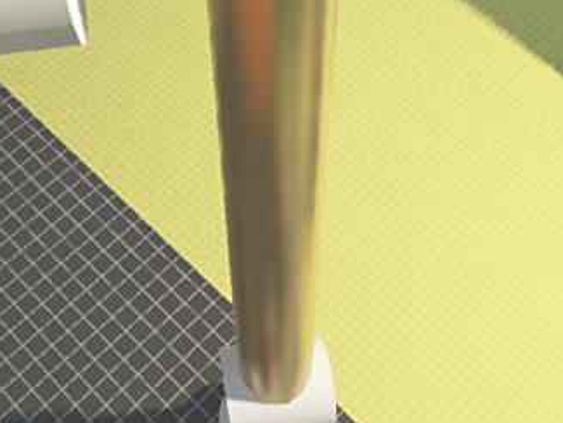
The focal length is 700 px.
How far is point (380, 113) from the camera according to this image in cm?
159.8

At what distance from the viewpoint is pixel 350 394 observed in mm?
1321

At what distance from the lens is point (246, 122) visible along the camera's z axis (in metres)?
0.277

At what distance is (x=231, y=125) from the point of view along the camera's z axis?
28.5 cm

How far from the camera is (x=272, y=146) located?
283 millimetres

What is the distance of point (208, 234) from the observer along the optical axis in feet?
4.741

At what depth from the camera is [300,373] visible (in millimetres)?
430

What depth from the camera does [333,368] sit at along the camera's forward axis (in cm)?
134.1

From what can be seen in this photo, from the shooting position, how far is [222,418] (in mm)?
595
